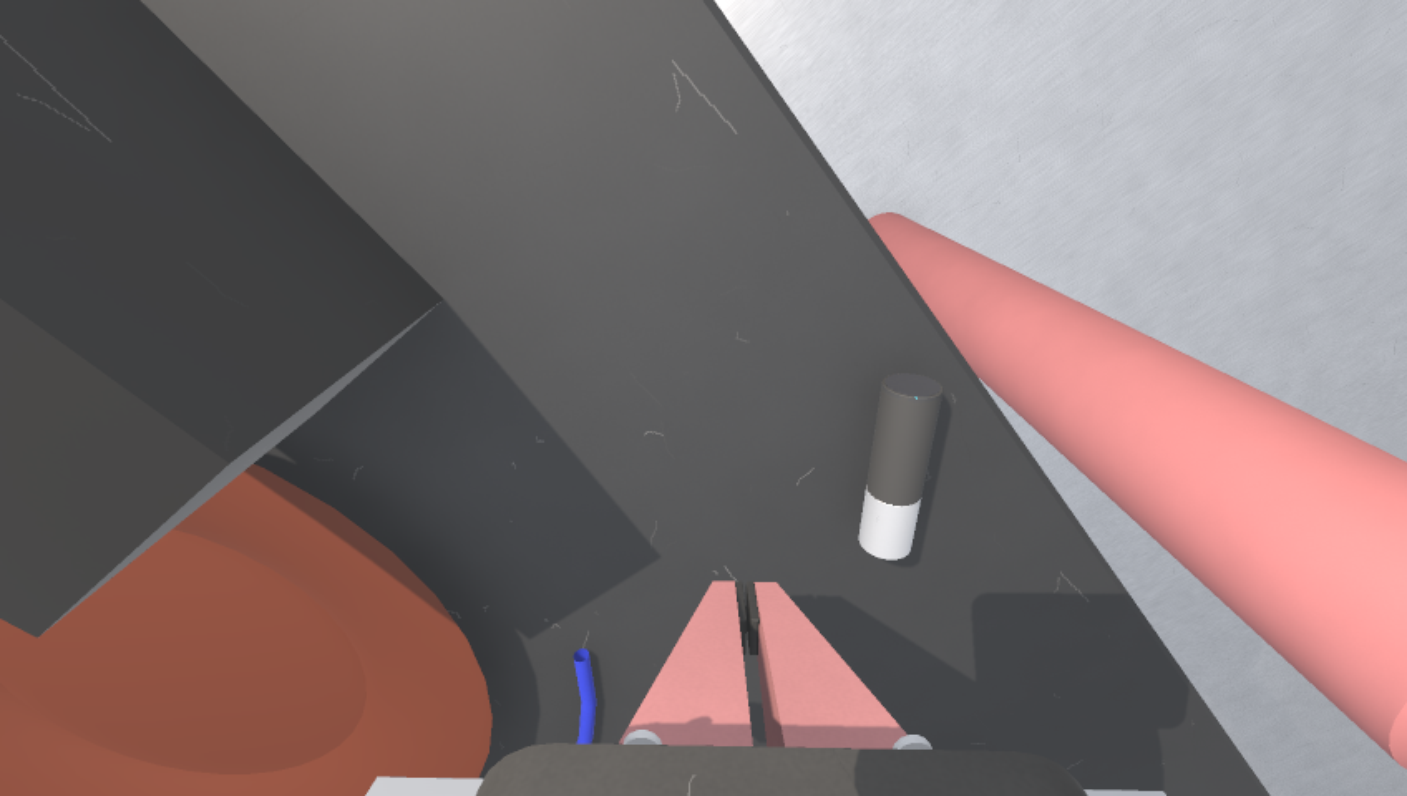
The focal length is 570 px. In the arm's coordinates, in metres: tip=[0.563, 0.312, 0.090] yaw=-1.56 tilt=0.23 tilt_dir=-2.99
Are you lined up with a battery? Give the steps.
Battery: pixel (898, 463)
Spot straight below the gripper: (733, 504)
Error right in the image ~ 0.039 m
Error up in the image ~ 0.023 m
Image right, in the arm's axes = (cos(yaw), sin(yaw)) = (cos(-1.56), sin(-1.56)) = (0.011, -1.000)
Image up, in the arm's axes = (-sin(yaw), cos(yaw)) = (1.000, 0.011)
Move = error right * image right + error up * image up = 0.039 * (0.011, -1.000) + 0.023 * (1.000, 0.011) = (0.023, -0.039) m
Target = tip + move = (0.563, 0.312) + (0.023, -0.039) = (0.586, 0.273) m
Length of the move = sqrt(0.023**2 + (-0.039)**2) = 0.045 m
Lined up (within 0.02 m)? 0.045 >= 0.02, so no
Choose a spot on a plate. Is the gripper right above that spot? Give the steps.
Plate: pixel (244, 665)
Spot straight below the gripper: (733, 504)
Error right in the image ~ -0.155 m
Error up in the image ~ -0.059 m
Image right, in the arm's axes = (cos(yaw), sin(yaw)) = (cos(-1.56), sin(-1.56)) = (0.011, -1.000)
Image up, in the arm's axes = (-sin(yaw), cos(yaw)) = (1.000, 0.011)
Move = error right * image right + error up * image up = -0.155 * (0.011, -1.000) + (-0.059) * (1.000, 0.011) = (-0.061, 0.154) m
Target = tip + move = (0.563, 0.312) + (-0.061, 0.154) = (0.502, 0.466) m
Length of the move = sqrt((-0.061)**2 + 0.154**2) = 0.166 m
Lined up (within 0.02 m)? 0.166 >= 0.02, so no
